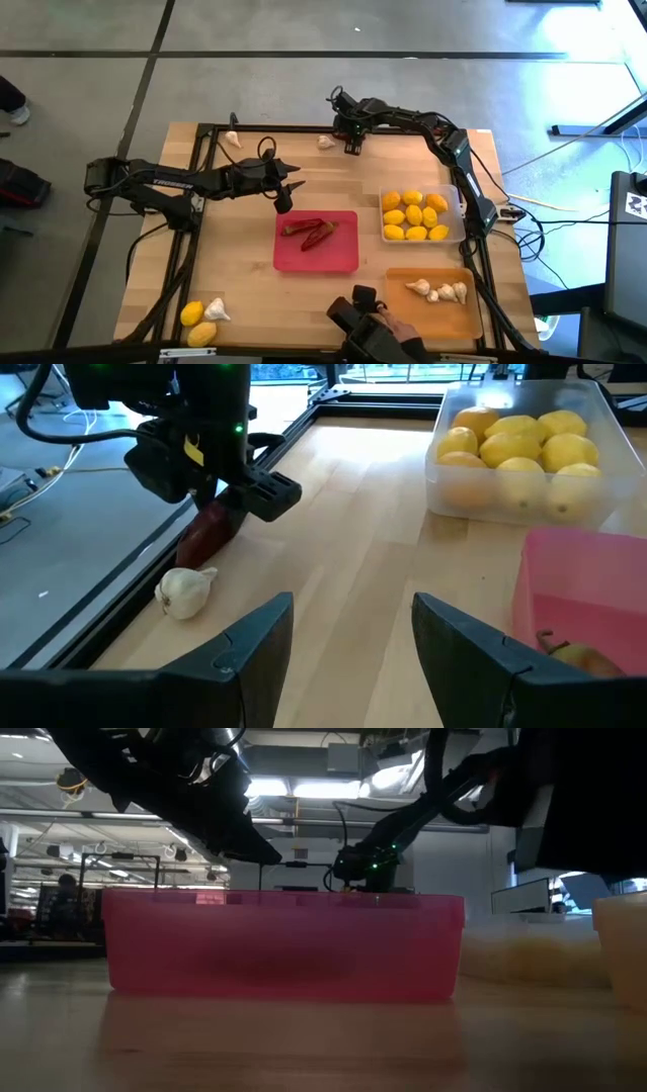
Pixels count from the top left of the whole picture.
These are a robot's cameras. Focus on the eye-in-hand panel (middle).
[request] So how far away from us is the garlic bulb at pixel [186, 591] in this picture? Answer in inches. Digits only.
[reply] 11.6
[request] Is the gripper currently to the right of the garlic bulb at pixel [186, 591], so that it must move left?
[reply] Yes
